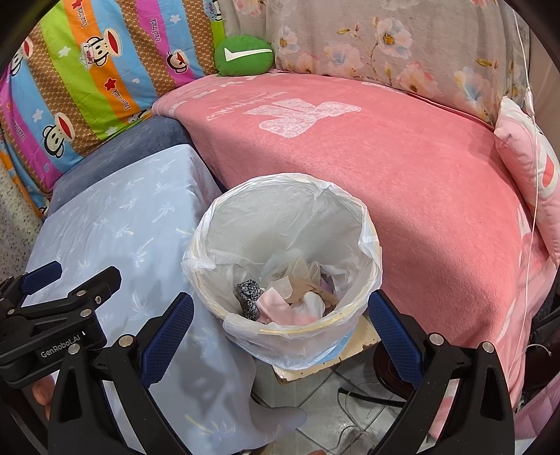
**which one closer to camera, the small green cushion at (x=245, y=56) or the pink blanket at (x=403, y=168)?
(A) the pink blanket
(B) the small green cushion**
(A) the pink blanket

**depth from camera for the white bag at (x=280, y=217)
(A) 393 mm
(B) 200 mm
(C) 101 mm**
(A) 393 mm

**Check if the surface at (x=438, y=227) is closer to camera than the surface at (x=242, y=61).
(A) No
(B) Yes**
(B) Yes

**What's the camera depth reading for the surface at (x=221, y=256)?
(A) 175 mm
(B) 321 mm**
(B) 321 mm

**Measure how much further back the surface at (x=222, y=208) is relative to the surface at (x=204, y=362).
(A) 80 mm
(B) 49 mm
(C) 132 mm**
(C) 132 mm

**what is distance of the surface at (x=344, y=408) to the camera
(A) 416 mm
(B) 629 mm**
(B) 629 mm

